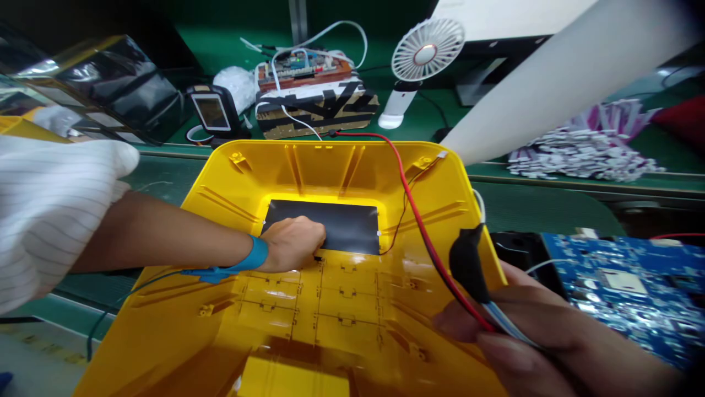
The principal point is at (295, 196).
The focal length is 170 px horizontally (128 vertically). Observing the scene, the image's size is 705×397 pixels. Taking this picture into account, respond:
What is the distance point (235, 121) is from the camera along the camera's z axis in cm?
37.9

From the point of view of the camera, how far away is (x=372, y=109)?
0.350 meters

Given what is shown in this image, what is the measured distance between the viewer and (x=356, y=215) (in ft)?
1.980

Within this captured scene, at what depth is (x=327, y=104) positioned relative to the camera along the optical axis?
0.329 metres

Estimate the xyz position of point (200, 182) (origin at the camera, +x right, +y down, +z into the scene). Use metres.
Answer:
(-0.094, -0.019, 0.172)

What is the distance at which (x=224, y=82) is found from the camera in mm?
435

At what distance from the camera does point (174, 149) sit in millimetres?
450

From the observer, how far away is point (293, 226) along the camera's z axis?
0.207 meters

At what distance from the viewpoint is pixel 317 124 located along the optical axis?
37.8 cm

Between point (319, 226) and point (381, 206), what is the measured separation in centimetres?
15.4

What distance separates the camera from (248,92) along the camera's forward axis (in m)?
0.459

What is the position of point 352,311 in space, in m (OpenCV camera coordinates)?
(0.077, 0.204, 0.234)

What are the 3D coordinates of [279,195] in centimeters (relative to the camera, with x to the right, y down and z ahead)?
(-3.1, -0.4, 34.2)
